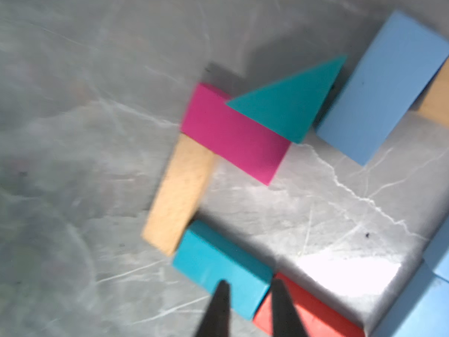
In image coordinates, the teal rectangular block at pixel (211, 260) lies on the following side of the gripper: left.
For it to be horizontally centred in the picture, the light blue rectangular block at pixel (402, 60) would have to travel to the left.
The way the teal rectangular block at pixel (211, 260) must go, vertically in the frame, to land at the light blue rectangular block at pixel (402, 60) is up.
